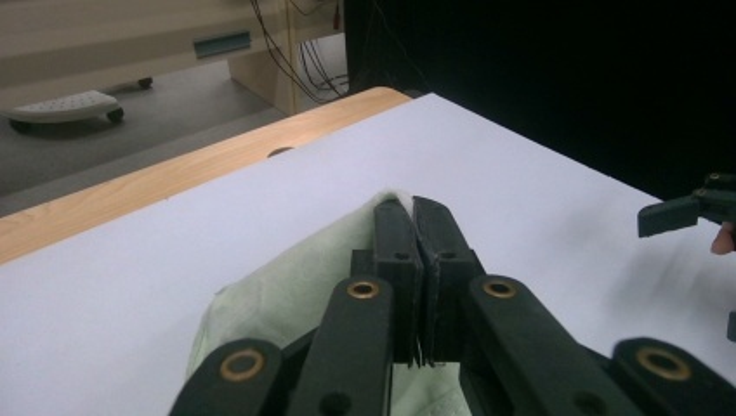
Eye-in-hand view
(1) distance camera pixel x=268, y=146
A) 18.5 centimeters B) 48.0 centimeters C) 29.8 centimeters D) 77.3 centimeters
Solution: B
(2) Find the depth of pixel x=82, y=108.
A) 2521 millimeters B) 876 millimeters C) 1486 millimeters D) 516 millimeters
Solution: C
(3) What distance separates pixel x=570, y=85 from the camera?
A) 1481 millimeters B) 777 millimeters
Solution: B
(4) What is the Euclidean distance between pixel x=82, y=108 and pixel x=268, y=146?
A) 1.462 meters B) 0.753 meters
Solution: A
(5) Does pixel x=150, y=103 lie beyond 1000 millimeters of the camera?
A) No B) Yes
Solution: B
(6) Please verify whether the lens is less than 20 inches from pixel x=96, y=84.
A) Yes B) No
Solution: B
